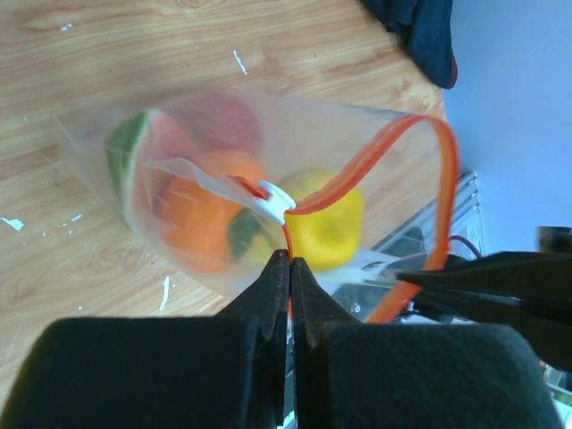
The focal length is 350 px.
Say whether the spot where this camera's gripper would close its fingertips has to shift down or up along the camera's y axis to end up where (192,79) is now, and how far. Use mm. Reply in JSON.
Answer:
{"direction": "up", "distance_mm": 152}

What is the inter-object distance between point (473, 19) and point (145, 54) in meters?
0.543

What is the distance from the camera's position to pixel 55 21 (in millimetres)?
268

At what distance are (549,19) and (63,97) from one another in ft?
2.086

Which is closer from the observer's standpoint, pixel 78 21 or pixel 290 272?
pixel 290 272

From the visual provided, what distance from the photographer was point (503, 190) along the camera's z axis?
671 millimetres

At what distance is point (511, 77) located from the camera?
0.574m

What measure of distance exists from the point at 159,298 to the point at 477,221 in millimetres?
661

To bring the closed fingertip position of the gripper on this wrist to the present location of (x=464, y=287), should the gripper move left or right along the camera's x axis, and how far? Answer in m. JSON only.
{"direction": "right", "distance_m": 0.097}

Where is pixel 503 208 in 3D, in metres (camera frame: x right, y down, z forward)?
(0.422, -0.018, 0.688)

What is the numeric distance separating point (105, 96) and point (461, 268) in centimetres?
30.4

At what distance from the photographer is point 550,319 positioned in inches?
6.09

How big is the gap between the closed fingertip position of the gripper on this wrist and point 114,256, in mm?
227

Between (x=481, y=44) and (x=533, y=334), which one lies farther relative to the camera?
(x=481, y=44)

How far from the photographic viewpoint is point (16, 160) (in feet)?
0.862

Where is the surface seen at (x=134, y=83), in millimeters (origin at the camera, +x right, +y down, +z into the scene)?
(-139, -119, 307)

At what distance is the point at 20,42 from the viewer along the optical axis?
25.7 cm

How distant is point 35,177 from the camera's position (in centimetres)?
27.1

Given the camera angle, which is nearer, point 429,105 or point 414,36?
point 414,36

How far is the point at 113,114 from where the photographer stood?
299 millimetres

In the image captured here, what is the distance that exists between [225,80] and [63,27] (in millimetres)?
142

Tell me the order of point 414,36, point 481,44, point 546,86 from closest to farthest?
point 414,36 → point 546,86 → point 481,44

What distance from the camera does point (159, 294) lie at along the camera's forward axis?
1.116 feet

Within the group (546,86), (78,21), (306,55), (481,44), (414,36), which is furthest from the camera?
(481,44)

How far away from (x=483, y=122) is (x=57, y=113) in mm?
660

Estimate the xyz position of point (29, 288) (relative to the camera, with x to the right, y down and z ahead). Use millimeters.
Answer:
(-210, 56, 276)

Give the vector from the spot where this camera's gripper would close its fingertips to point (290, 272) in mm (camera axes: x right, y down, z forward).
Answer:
(0, 0, -27)
